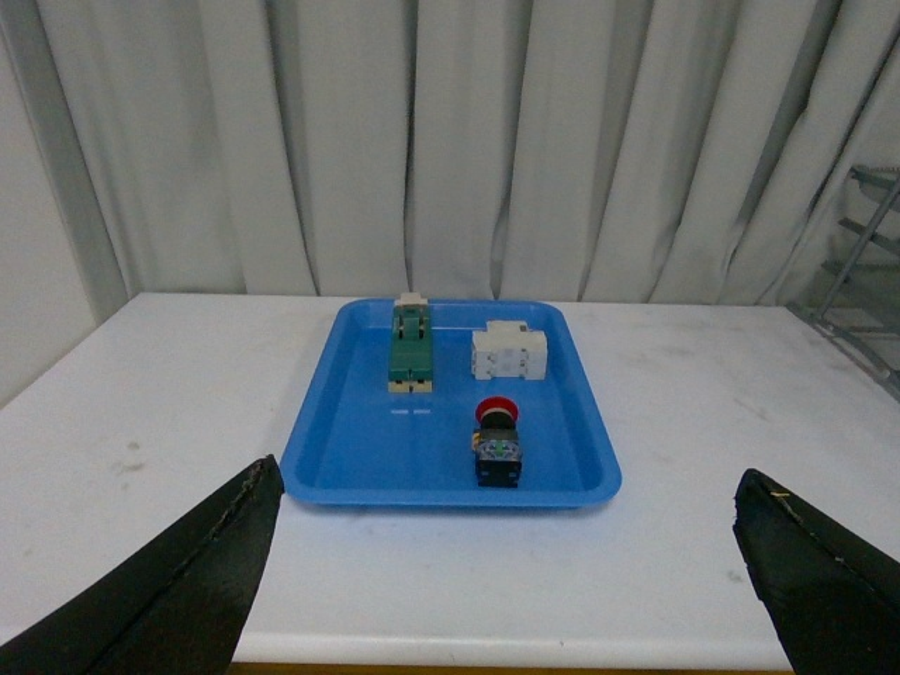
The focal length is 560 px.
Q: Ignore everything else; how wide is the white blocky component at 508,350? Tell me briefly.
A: Just about 74 millimetres.
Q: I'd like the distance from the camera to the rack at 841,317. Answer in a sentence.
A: That's 685 millimetres.
